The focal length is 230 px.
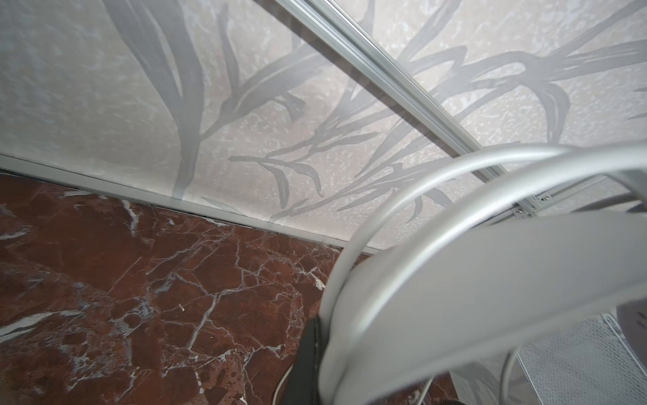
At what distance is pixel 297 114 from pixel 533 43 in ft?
1.143

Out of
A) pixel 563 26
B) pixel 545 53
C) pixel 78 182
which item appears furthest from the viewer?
pixel 78 182

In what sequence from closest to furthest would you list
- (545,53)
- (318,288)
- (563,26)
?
(563,26) → (545,53) → (318,288)

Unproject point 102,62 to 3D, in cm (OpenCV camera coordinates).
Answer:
(-26.0, -15.4, 26.8)

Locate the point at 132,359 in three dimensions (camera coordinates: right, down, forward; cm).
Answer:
(-25.0, 19.4, 29.8)

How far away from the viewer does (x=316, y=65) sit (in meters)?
0.305

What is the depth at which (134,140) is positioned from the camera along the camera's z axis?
1.153 ft

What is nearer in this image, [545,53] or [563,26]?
[563,26]

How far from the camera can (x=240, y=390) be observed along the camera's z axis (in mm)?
349

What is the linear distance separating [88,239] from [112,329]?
12.9 centimetres

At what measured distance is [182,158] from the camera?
0.390 meters

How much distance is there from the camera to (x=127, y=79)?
0.938 feet

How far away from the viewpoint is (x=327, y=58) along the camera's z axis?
299 millimetres

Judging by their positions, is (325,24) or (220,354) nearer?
(325,24)

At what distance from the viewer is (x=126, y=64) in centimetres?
27.4

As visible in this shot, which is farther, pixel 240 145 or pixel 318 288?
pixel 318 288

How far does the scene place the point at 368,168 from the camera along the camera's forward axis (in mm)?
472

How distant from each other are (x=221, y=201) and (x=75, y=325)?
26.7cm

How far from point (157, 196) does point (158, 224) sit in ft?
0.213

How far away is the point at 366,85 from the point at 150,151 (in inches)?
14.05

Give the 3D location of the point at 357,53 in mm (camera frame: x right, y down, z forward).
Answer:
(41, -161, 264)

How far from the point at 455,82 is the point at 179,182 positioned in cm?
50.2

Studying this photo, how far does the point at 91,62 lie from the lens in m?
0.267
